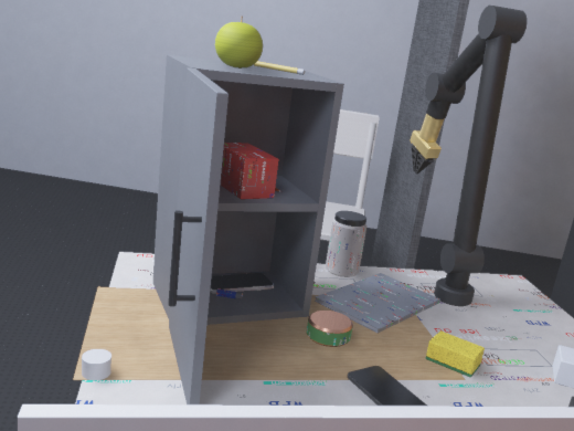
Depth-wise, which is further back, the can @ 329,328 or the point at 273,279?
Answer: point at 273,279
Please tell me whether the point at 460,239 or the phone @ 383,388 is farther from the camera.
Answer: point at 460,239
How far back from the lens is the box @ 248,171, in centimetres? Leave out the unit.
Answer: 108.9
